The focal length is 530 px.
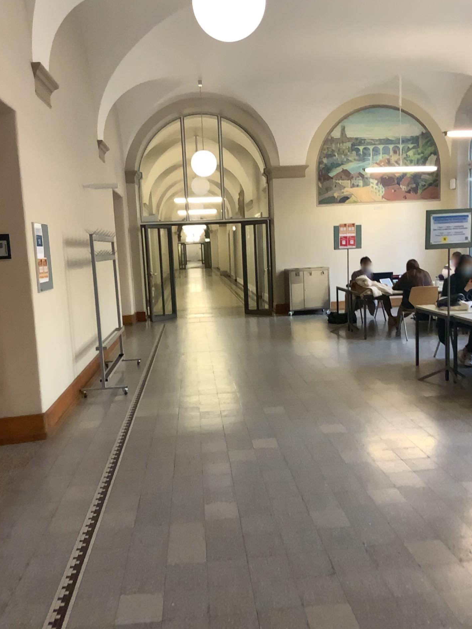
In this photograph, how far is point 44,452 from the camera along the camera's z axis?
4102mm

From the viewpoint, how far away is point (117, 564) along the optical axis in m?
2.62

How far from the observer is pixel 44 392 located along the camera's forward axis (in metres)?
4.77

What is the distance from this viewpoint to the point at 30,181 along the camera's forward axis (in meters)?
4.66

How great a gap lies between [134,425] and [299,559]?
2.36 m

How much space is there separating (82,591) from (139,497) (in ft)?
2.93

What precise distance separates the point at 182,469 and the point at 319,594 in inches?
60.4

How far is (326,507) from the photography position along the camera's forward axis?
3077 millimetres

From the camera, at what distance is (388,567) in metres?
2.51

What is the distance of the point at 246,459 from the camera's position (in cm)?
380

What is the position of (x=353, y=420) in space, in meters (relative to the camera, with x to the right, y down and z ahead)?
(1.00, 0.90, 4.51)

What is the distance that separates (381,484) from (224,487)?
3.22ft

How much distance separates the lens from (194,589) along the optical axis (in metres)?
2.41

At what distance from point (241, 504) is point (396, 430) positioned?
1.66 metres

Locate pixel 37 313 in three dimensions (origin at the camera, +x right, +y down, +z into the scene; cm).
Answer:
(-171, -1, 458)

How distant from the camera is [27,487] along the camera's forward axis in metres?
3.52

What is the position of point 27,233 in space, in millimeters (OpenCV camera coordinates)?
(-1751, -682, 4457)

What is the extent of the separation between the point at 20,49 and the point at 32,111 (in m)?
0.62
